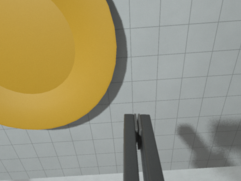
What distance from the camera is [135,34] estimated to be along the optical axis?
195 millimetres

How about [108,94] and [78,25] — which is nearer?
[78,25]

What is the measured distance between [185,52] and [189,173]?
1390 millimetres

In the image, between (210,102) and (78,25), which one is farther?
(210,102)

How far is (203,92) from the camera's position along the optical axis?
0.771ft

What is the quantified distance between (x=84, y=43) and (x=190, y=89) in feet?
0.501

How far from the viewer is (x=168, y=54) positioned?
20.8 cm

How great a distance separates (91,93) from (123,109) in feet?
0.191

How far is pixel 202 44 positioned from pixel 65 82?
0.176 m

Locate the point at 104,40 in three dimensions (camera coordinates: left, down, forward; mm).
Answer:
(17, -53, 181)

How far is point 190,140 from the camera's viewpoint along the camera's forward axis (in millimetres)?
278

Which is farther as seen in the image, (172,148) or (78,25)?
(172,148)

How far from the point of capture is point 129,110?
0.246m

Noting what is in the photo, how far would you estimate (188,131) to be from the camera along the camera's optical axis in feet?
0.880

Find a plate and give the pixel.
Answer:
(43, 54)

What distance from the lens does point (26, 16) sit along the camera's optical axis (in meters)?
0.180

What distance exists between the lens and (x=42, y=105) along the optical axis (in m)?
0.227

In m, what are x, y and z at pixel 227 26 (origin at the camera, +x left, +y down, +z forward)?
(-0.122, -0.073, 0.194)
